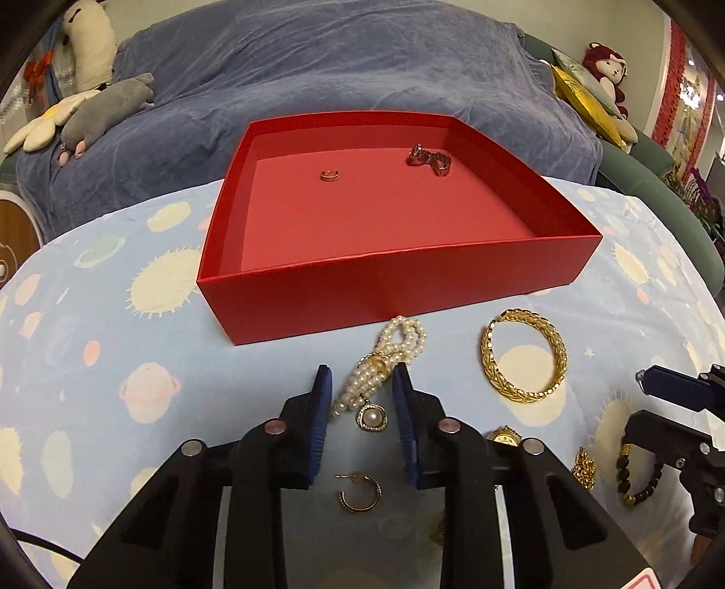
Where in the image do you see the blue-covered sofa, and how far from the camera (in millimeters)?
(345, 68), 724 millimetres
What is the depth value of the red open box at (399, 290)? No need to be exact.
131 millimetres
What depth does the camera see point (474, 79) at? No need to be exact.
776 millimetres
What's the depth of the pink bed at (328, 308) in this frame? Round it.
not in view
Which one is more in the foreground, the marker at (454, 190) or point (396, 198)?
not in view
